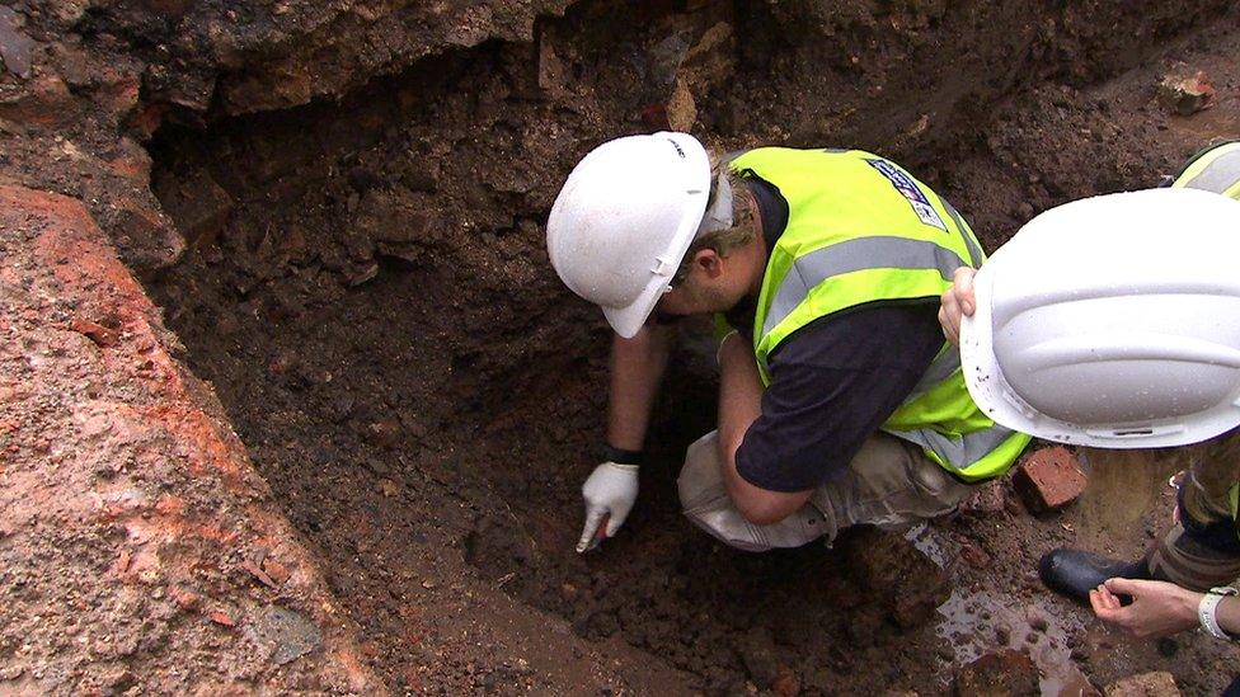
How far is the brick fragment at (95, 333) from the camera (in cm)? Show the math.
Edges: (71, 324), (119, 341)
Physical size ≈ 8.5 cm
Size in the image = √((119 - 71)² + (341 - 324)²) = 51 px
Focal length ≈ 990 px
Distance from the camera = focal length · physical size / size in the image = 990 · 8.5 / 51 = 165.0 cm
